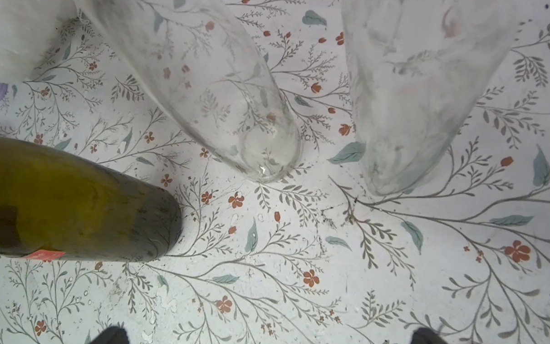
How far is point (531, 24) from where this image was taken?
0.942ft

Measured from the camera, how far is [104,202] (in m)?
0.232

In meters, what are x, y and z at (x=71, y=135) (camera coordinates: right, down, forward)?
(-0.285, -0.047, 0.422)

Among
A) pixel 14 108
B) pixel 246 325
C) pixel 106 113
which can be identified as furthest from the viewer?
pixel 14 108

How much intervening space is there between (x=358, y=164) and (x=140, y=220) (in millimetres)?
209

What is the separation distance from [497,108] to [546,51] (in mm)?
66

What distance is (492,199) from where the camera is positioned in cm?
25.7

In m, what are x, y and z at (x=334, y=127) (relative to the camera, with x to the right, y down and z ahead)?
(0.061, -0.043, 0.315)

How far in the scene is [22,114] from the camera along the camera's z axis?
18.40 inches

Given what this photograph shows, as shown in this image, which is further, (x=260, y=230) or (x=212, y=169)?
(x=212, y=169)

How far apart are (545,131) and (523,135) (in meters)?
0.016

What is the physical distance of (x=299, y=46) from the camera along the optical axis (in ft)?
1.162

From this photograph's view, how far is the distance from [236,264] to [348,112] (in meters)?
0.183

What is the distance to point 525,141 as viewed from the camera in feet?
0.860

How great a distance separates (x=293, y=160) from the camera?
307 mm

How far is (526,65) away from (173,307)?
398 millimetres

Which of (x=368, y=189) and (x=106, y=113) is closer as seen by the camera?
(x=368, y=189)

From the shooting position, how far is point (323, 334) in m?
0.265

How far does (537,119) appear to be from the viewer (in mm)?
264

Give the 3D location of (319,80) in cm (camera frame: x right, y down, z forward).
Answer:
(4.8, -9.3, 33.4)

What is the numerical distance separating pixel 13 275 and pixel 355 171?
44.2 centimetres

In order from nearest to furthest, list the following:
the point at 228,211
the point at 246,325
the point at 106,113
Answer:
the point at 246,325
the point at 228,211
the point at 106,113

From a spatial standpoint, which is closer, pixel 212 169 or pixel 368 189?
pixel 368 189
